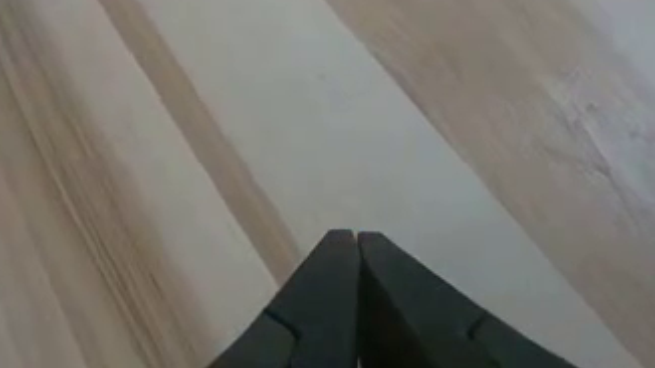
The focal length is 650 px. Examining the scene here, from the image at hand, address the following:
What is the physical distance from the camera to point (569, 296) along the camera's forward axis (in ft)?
0.387

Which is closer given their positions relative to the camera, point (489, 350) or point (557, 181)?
point (489, 350)

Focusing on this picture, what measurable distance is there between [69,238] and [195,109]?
41mm

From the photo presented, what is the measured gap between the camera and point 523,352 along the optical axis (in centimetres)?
6.8

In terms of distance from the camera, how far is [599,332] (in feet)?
0.378

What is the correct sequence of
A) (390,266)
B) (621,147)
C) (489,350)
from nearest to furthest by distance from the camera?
(489,350) < (390,266) < (621,147)

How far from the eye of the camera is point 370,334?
8.9cm

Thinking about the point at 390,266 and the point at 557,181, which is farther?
the point at 557,181

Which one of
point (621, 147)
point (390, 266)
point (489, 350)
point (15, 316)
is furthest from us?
point (15, 316)

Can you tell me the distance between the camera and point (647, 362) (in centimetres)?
11.2

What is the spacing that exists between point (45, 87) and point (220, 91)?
0.161 feet

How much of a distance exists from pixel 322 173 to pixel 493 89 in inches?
1.51

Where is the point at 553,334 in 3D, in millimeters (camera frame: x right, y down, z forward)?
(39, 26, 117)

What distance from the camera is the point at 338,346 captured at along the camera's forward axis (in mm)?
68

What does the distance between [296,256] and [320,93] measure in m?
0.035

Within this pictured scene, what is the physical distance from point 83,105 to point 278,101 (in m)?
0.051

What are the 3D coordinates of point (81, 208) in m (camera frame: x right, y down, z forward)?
(-0.057, 0.005, 0.148)

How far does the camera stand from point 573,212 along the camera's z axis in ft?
0.399

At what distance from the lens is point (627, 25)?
0.128 metres

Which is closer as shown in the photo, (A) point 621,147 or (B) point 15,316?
(A) point 621,147

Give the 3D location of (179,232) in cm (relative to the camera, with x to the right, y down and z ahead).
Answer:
(-3.2, 1.0, 14.0)

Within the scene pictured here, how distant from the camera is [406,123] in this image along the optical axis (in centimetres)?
13.4
